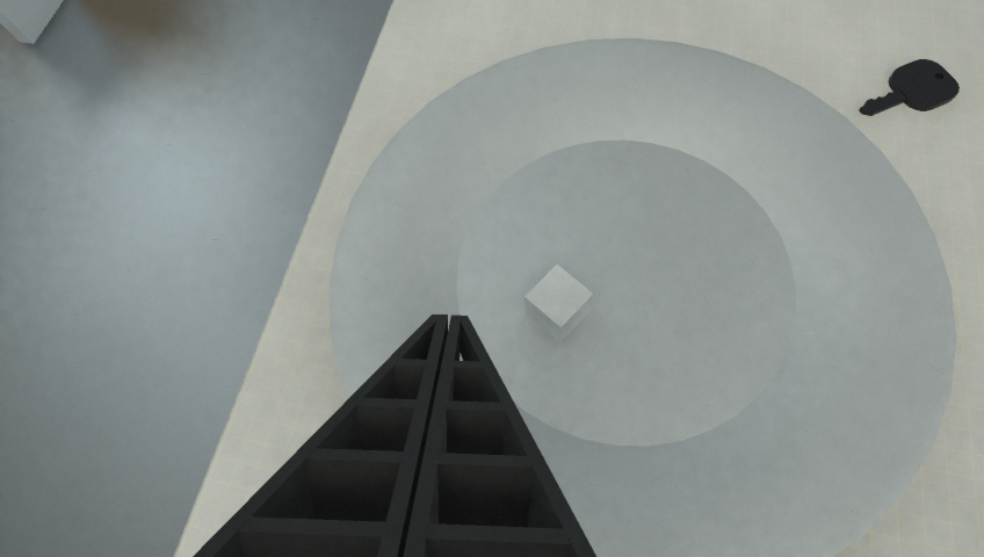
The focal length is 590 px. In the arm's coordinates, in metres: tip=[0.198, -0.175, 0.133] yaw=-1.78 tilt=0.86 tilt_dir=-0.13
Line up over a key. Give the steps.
Key: pixel (916, 88)
Where the gripper would land if lowered vertically: (490, 421)
Error right in the image ≈ 0.206 m
Error up in the image ≈ 0.167 m
Image right, in the arm's axes = (cos(yaw), sin(yaw)) = (cos(-1.78), sin(-1.78)) = (-0.208, -0.978)
Image up, in the arm's axes = (-sin(yaw), cos(yaw)) = (0.978, -0.208)
Move = error right × image right + error up × image up = 0.206 × (-0.208, -0.978) + 0.167 × (0.978, -0.208) = (0.120, -0.236) m
Goal = tip + move = (0.198, -0.175) + (0.120, -0.236) = (0.318, -0.411) m
Length of the move = √(0.120² + (-0.236)²) = 0.265 m
Already lined up (within 0.02 m)? 0.265 ≥ 0.02, so no
